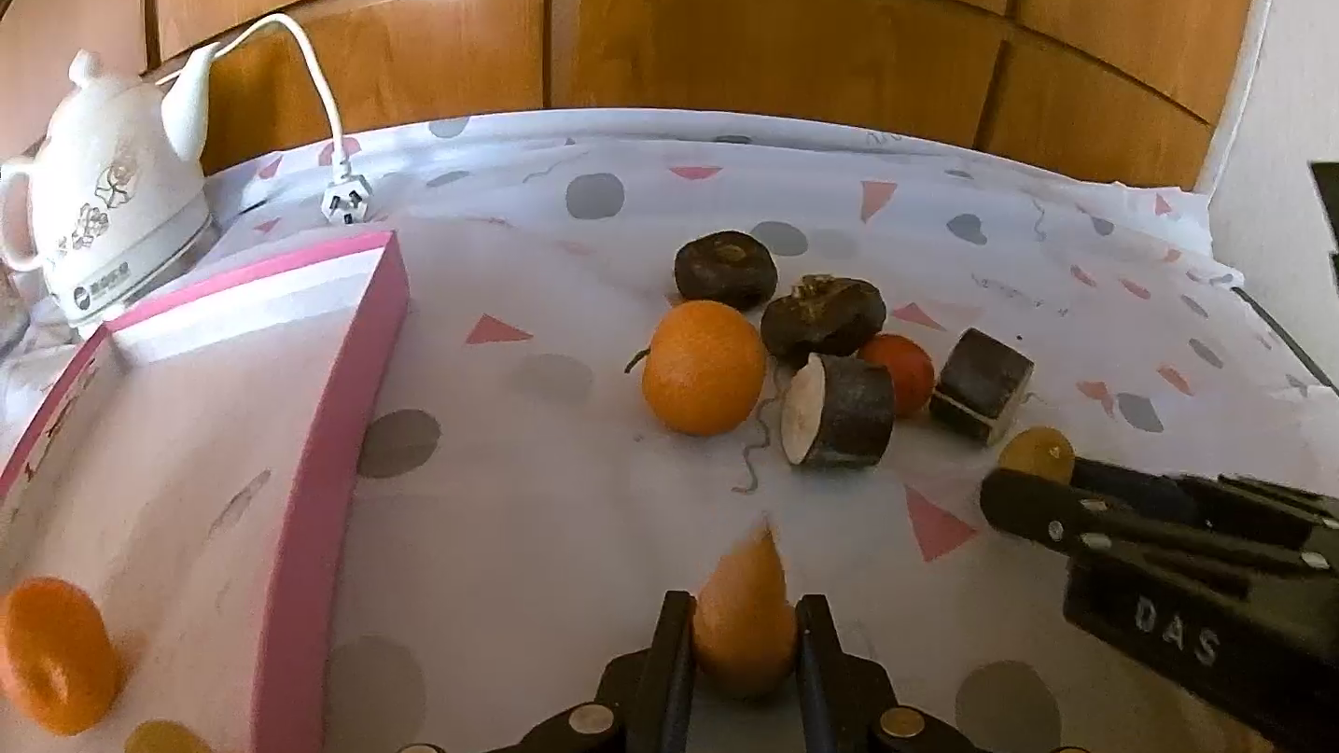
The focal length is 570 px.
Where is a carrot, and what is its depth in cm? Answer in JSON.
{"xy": [744, 619], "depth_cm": 10.3}
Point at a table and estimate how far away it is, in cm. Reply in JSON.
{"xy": [523, 481], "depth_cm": 15.0}
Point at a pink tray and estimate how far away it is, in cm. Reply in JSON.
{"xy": [317, 500], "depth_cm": 10.8}
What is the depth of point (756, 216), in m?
0.295
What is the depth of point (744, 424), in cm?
18.1
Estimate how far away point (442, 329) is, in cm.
19.4
